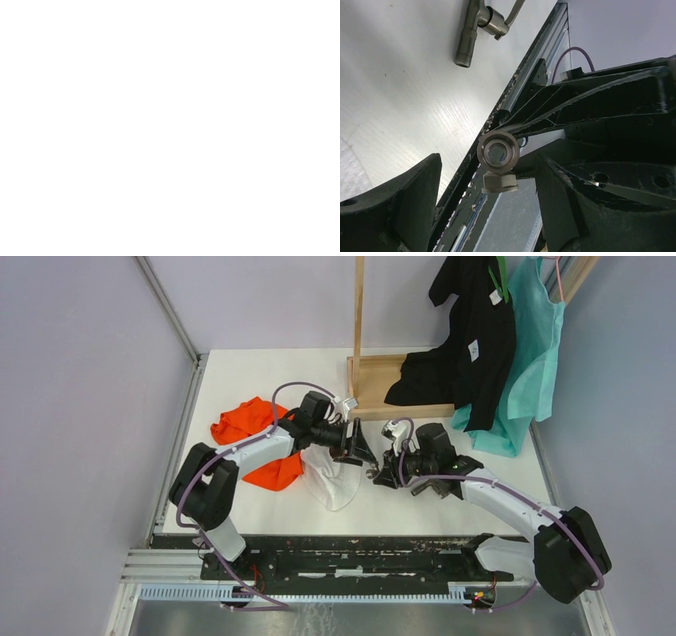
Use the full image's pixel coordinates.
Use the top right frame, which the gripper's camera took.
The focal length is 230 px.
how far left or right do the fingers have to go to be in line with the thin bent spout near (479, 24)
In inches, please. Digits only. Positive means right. -0.4
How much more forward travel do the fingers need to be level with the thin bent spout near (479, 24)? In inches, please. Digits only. 8.0
